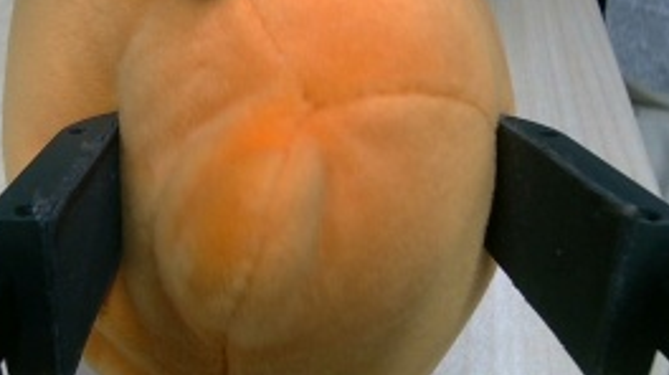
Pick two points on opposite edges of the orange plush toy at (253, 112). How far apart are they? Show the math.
True size ≈ 8.4 cm
Endpoints: (6, 112), (503, 112)
Apparent size = 503 − 6 = 497 px
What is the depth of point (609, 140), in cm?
18.1
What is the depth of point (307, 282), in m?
0.071
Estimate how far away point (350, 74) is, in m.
0.075
